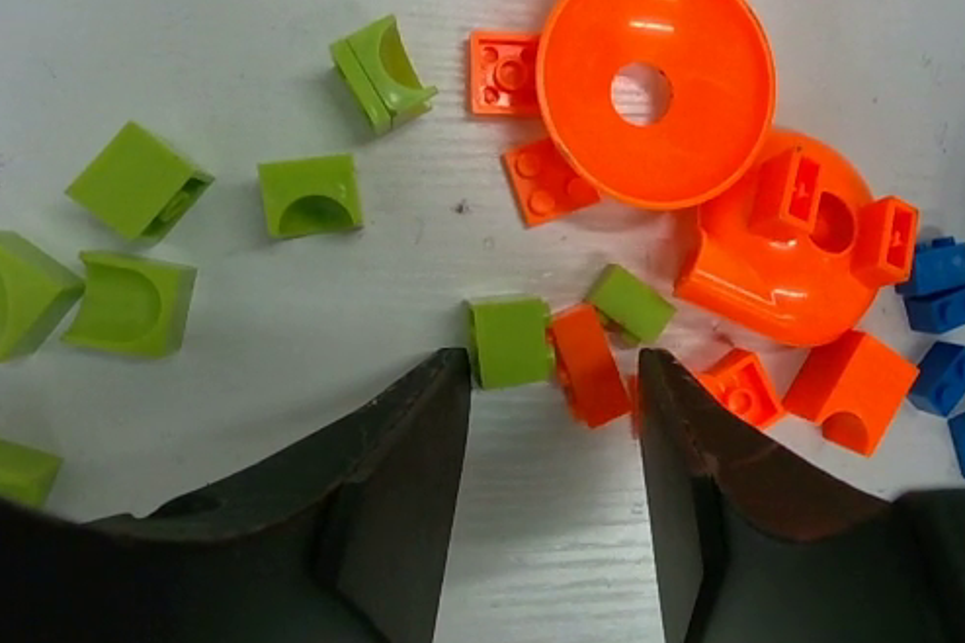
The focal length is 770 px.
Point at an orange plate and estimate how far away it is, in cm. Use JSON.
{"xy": [637, 4], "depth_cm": 14.6}
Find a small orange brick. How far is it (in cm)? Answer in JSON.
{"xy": [551, 190], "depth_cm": 15.5}
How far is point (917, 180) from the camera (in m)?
0.180
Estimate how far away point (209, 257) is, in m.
0.142
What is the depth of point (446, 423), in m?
0.125
